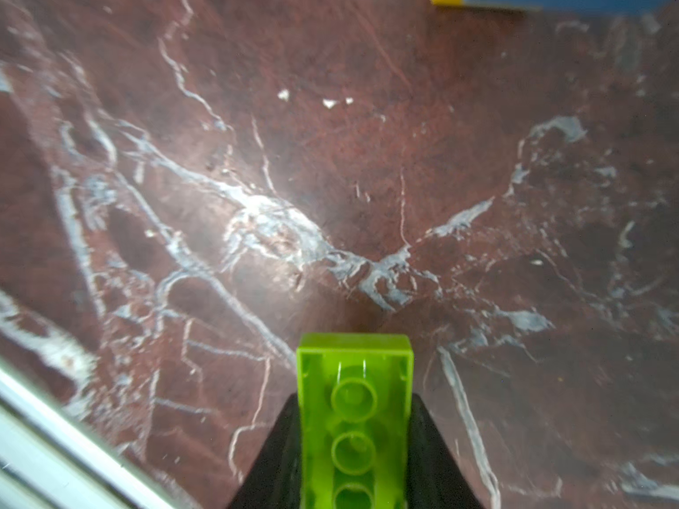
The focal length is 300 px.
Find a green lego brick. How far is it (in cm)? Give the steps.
Pixel: (355, 369)
Endpoints: (301, 421), (408, 421)
Size in pixels = 408 - 301 = 107 px
Real size ~ 3.0 cm
Depth = focal length * real size / size in pixels = 300 * 3.0 / 107 = 8.4 cm
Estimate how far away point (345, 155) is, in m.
0.102
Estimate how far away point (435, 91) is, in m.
0.096
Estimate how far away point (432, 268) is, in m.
0.109
